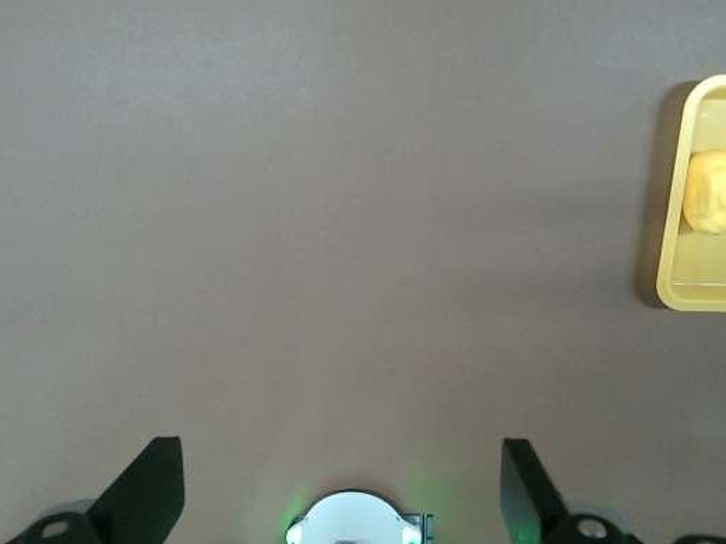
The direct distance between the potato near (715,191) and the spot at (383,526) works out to 55.8 cm.
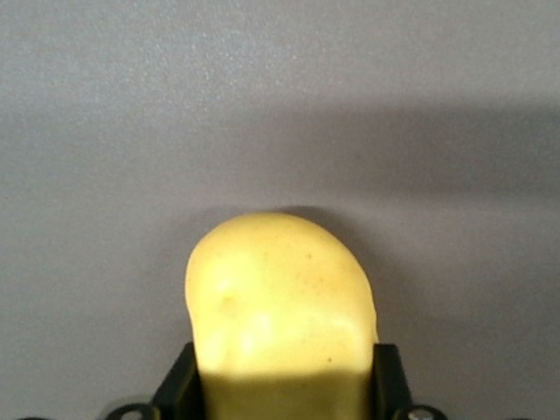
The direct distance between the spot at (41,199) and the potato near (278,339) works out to 9.4 cm.
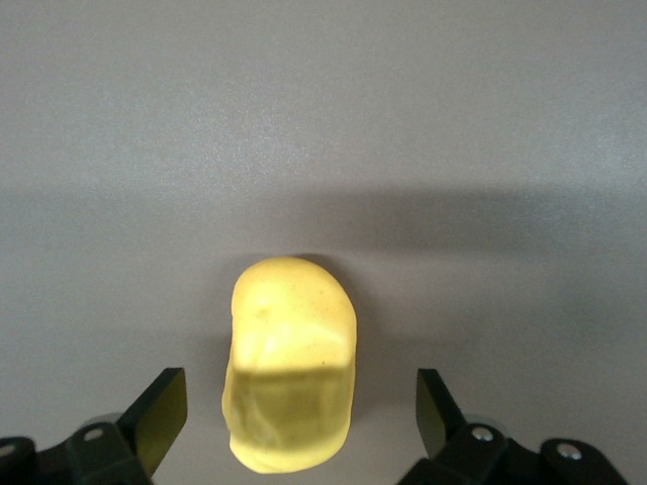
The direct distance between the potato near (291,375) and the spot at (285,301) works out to 2.8 cm.
